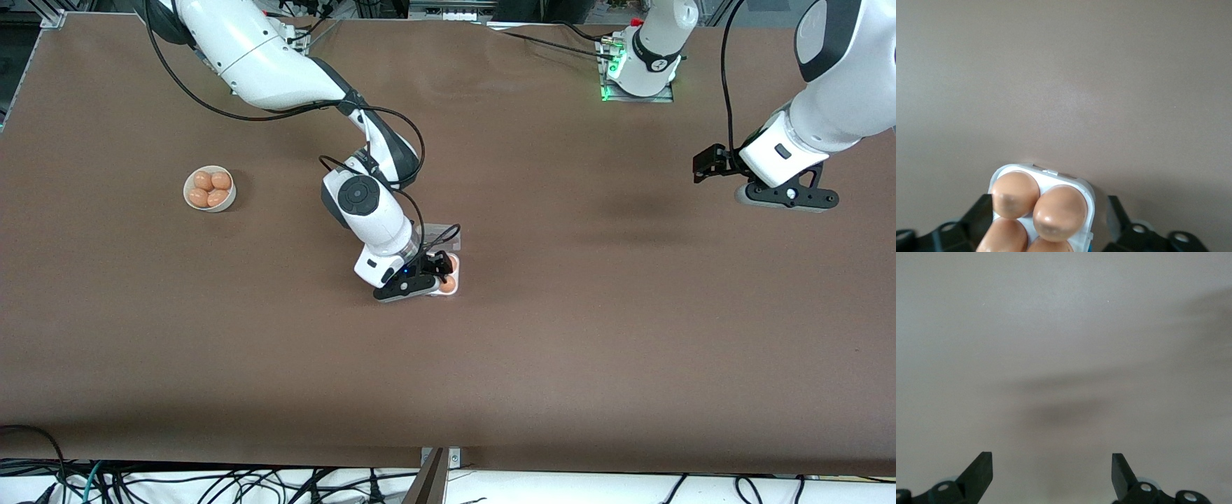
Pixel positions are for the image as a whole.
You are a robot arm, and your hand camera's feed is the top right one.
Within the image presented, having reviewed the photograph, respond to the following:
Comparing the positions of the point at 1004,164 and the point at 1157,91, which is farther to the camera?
the point at 1004,164

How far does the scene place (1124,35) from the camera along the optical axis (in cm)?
21.3

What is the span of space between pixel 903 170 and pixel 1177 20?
368mm

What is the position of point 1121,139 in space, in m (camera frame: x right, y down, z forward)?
(0.056, 0.013, 0.205)

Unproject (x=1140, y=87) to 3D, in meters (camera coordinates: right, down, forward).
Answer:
(0.077, -0.039, 0.205)

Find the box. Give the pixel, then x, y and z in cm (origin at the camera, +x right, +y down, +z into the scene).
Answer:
(1048,179), at (-1.6, 4.9, 19.0)

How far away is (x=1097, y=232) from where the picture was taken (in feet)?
0.661

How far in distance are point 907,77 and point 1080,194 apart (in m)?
0.278

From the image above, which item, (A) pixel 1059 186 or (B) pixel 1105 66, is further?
(B) pixel 1105 66

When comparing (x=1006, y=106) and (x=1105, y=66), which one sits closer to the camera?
(x=1105, y=66)

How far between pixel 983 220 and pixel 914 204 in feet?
0.612

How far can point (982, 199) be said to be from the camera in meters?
0.139

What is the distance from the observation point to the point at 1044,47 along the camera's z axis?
23.3 cm

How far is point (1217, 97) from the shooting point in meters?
0.189

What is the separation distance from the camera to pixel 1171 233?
10.1 cm

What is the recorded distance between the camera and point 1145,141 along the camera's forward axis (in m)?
0.200

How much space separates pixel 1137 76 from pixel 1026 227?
0.182 metres

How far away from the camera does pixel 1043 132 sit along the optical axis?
0.735 ft
